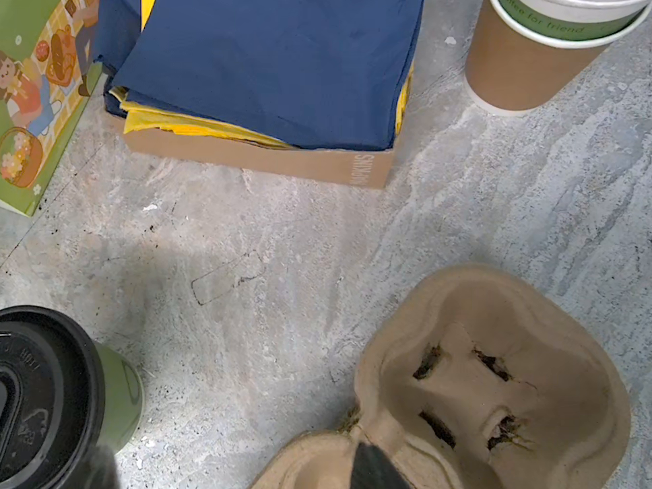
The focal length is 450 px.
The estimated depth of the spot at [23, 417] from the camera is 7.1 in.
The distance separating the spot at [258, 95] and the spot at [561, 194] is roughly 8.6 in.
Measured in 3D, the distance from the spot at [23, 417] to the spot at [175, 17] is 11.0 in.
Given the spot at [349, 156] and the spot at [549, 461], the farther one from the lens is the spot at [349, 156].
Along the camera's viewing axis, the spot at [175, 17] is 12.9 in out.
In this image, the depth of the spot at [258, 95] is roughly 12.7 in.
